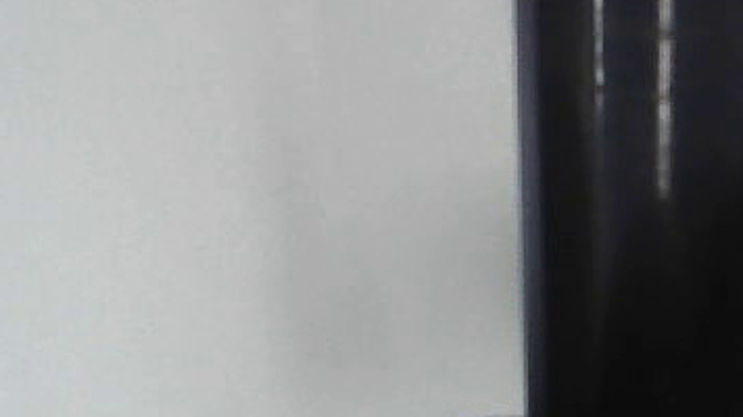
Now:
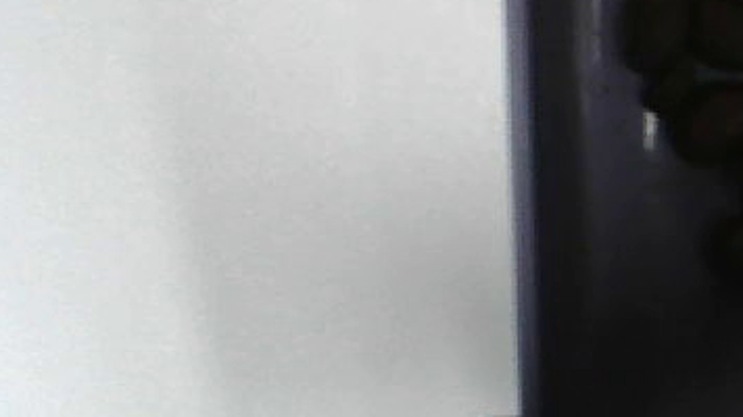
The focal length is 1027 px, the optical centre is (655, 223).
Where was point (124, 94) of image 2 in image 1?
[356, 134]
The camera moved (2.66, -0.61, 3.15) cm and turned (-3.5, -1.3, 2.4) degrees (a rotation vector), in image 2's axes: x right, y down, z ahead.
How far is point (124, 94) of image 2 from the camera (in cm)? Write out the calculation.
Same point in image 1: (356, 134)
Lens distortion: small
Corrected for the turn = (356, 134) rotated by (3.5, 1.3, -2.4) degrees = (374, 83)
Disparity in x = 374 − 124 = 250 px
Pixels from centre = 374 − 655 = -281 px
Depth = (focal length × move right − pixels from centre × move ahead) ÷ disparity = (1027 × 2.66 − (-281) × 3.15) ÷ 250 = (2731.82 − (-885.15)) ÷ 250 = 3616.97 ÷ 250 = 14.5 cm
